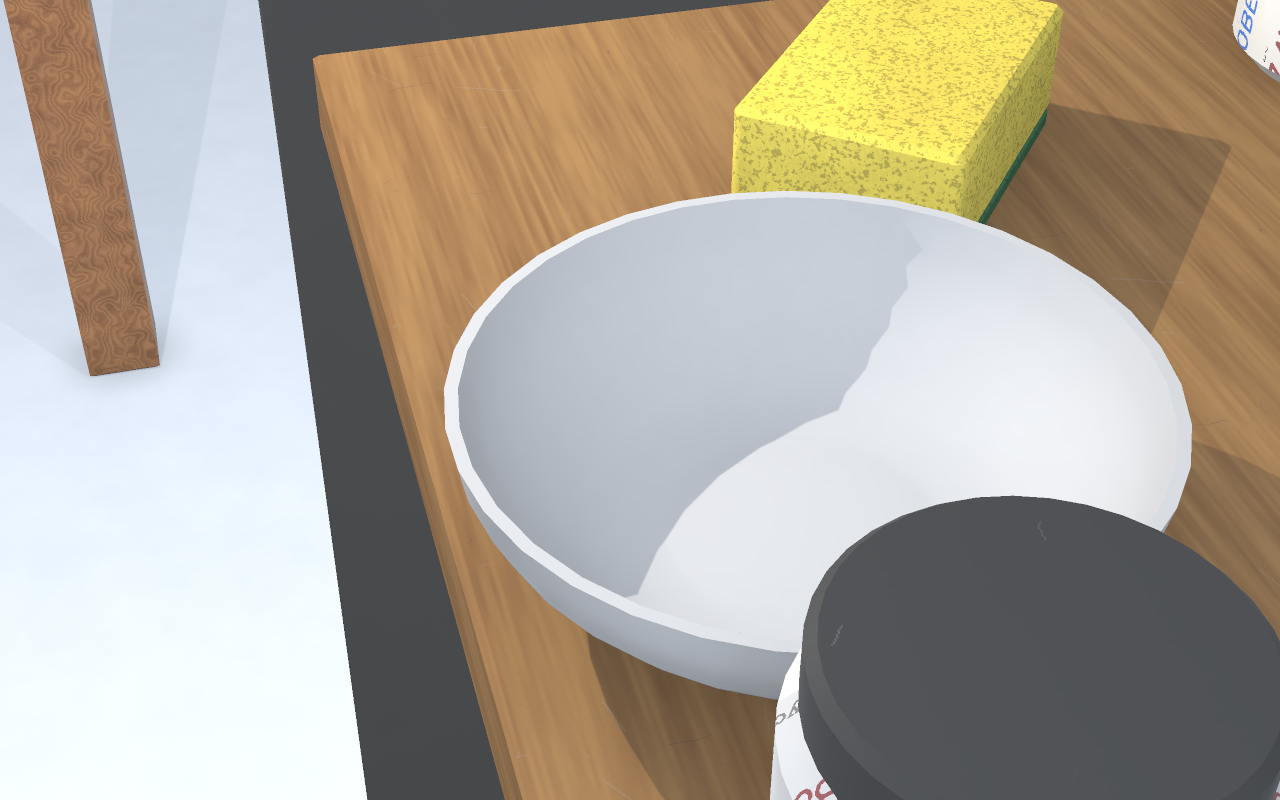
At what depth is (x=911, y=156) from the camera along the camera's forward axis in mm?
483

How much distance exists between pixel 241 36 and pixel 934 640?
202.1 centimetres

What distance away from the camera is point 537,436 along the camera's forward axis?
0.423 meters

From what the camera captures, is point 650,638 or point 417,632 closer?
point 650,638

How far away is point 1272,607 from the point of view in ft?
1.329

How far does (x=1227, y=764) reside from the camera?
0.244 meters

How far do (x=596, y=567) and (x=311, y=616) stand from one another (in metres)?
1.040

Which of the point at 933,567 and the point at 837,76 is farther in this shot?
the point at 837,76

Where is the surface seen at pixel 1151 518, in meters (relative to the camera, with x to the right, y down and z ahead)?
(0.105, 0.024, 0.374)

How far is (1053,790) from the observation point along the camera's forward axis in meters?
0.240

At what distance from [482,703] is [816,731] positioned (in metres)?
0.166

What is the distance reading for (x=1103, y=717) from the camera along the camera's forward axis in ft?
0.822

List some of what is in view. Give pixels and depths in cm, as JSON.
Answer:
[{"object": "sponge", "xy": [903, 103], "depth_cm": 50.0}]

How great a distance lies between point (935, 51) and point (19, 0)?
3.523 ft

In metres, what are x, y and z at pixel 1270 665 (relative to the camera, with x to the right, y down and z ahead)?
(0.089, 0.038, 0.258)

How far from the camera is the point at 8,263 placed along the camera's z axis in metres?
1.783

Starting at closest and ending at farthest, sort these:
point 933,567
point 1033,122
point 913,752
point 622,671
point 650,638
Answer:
1. point 913,752
2. point 933,567
3. point 650,638
4. point 622,671
5. point 1033,122

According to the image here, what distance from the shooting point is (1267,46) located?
58.7cm
